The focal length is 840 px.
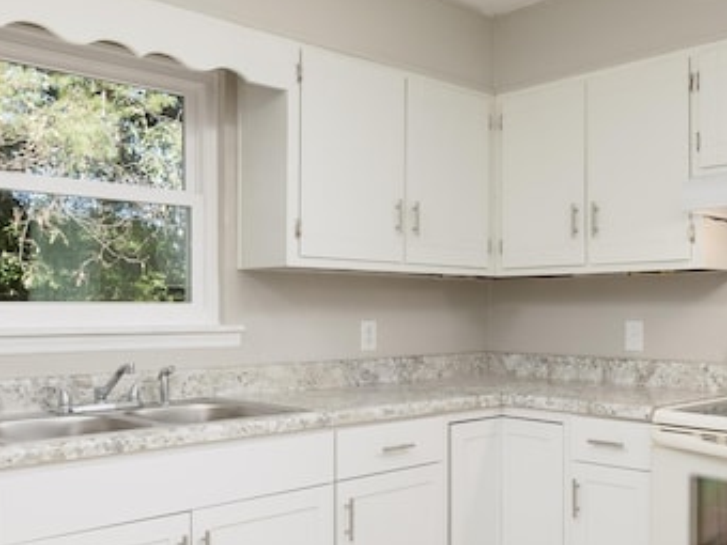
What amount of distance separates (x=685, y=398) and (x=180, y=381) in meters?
1.66

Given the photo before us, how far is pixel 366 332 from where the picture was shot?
130 inches

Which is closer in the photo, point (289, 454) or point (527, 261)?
point (289, 454)

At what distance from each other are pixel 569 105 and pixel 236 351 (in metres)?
1.54

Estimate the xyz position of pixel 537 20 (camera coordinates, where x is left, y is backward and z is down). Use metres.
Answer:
(-0.72, -3.47, -1.03)

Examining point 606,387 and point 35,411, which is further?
point 606,387

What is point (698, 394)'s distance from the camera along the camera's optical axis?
283 centimetres

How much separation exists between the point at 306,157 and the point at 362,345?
0.82 meters

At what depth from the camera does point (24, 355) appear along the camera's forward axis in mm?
2480

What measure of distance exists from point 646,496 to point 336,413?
0.98m

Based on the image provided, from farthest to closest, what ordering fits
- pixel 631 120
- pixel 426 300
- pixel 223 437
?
pixel 426 300 → pixel 631 120 → pixel 223 437

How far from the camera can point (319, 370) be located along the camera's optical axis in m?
3.11

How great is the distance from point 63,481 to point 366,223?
1.42 m

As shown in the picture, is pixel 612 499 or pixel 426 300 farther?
pixel 426 300

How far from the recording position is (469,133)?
3.36 m

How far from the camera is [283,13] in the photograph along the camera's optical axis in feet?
9.56

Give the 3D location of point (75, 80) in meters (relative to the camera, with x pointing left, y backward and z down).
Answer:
(0.88, -2.74, -0.59)

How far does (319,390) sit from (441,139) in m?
1.06

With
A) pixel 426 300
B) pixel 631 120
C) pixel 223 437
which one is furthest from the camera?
pixel 426 300

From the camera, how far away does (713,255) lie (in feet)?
9.04

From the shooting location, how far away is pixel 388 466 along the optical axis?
256 centimetres

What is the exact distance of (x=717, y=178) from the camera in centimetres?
257

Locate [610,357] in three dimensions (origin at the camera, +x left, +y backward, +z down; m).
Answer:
(-0.98, -3.24, 0.34)
